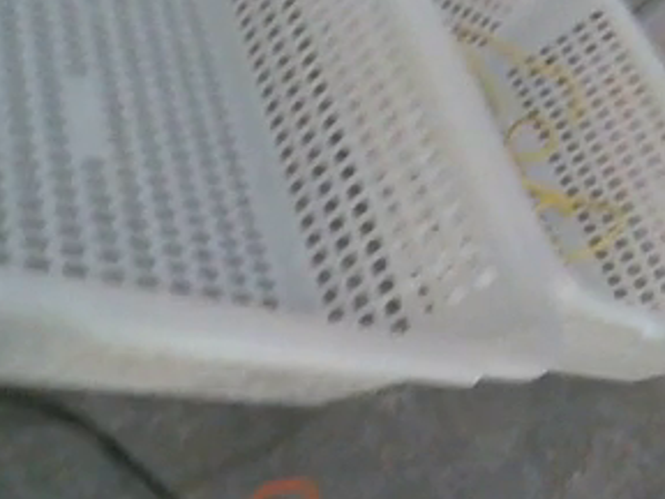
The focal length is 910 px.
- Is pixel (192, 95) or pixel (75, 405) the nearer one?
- pixel (75, 405)
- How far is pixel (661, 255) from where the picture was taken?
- about 598 millimetres
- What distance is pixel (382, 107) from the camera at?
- about 429 millimetres
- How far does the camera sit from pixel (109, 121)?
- about 409 millimetres
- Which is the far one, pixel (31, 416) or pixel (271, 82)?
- pixel (271, 82)
